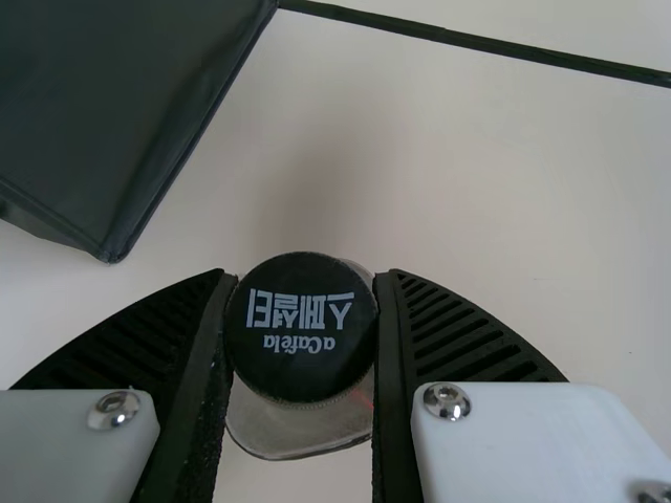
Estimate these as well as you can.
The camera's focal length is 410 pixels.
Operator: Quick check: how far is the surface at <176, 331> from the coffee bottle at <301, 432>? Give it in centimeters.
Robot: Approximately 5.2 centimeters.
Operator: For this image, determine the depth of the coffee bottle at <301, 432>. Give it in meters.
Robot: Approximately 0.122 meters.
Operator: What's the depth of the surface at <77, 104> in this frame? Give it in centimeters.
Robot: Approximately 23.0 centimeters.
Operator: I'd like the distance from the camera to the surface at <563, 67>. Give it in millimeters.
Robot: Approximately 336 millimeters.
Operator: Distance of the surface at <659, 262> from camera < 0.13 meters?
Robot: No.
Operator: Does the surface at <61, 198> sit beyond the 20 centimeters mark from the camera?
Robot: Yes.
